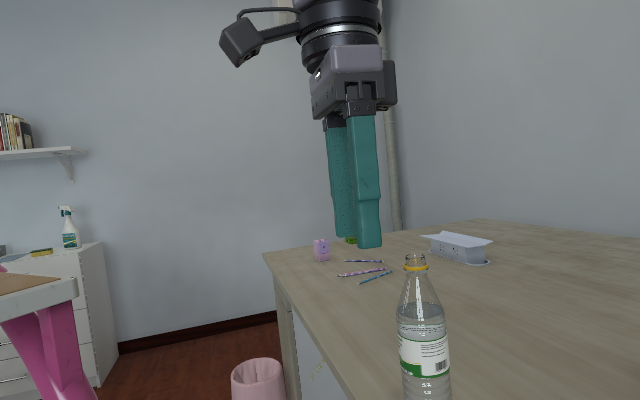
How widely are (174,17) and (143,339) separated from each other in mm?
2253

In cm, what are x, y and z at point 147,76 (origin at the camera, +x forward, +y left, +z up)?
(245.8, 118.2, 84.6)

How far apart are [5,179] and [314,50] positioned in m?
2.81

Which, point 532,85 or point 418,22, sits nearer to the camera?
point 532,85

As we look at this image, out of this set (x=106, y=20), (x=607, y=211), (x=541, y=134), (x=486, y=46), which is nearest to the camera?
(x=607, y=211)

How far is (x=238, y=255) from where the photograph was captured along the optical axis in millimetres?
2674

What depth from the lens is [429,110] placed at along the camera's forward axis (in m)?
2.47

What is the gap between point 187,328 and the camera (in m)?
2.59

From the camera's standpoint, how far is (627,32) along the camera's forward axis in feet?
4.17

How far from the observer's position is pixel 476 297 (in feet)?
2.82

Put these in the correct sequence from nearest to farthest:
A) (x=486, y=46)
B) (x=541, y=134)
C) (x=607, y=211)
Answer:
1. (x=607, y=211)
2. (x=541, y=134)
3. (x=486, y=46)

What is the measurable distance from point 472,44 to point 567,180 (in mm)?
928

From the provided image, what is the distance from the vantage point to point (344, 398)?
1.42 m

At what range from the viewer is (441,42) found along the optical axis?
2.26m

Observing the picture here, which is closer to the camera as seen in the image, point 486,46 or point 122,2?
point 486,46

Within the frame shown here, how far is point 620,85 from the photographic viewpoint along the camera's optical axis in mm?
1313

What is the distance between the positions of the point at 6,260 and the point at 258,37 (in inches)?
96.87

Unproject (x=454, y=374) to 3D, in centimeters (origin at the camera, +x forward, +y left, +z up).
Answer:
(56.1, -21.0, -27.3)

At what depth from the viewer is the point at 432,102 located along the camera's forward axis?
242.3 centimetres

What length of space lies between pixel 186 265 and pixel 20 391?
1.08 meters

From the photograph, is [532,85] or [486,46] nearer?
[532,85]

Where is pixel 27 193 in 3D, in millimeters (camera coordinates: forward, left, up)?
(2296, 1872, 42)

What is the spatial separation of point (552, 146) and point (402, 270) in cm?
101.7
